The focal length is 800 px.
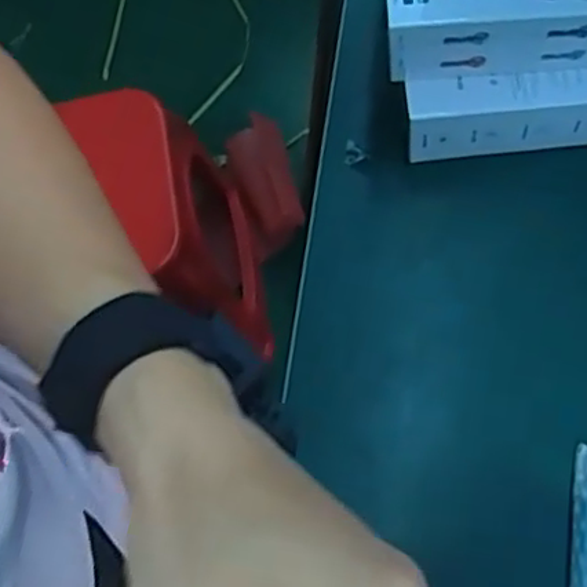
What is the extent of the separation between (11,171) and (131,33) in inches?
65.39

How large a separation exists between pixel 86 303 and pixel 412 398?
35.7cm

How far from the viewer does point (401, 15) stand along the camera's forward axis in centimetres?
52.7

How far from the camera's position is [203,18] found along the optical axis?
1757 millimetres

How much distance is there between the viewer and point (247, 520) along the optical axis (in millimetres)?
230

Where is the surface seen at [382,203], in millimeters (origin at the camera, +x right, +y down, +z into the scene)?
(71, -73, 635)

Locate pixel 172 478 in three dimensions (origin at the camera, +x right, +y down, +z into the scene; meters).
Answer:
(-0.034, 0.052, 0.244)

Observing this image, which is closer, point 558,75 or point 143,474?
point 143,474

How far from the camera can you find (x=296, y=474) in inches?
10.20

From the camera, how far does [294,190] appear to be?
132.7 centimetres

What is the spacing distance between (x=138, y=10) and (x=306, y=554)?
1754 millimetres

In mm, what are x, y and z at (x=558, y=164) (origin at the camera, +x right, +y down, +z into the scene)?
(211, -102, 621)

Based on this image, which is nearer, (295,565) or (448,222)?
(295,565)

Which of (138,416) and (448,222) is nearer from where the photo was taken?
(138,416)

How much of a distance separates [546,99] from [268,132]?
2.681 feet

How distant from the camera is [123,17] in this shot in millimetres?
1828

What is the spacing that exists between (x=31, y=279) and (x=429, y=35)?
0.36 meters

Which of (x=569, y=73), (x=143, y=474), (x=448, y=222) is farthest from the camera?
(x=448, y=222)

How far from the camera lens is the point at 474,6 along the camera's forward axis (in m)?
0.52

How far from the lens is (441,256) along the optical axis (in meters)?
0.62

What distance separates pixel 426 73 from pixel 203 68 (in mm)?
1351

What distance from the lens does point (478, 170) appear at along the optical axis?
63.1 centimetres

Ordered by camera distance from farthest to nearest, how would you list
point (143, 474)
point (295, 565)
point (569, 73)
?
point (569, 73) → point (143, 474) → point (295, 565)
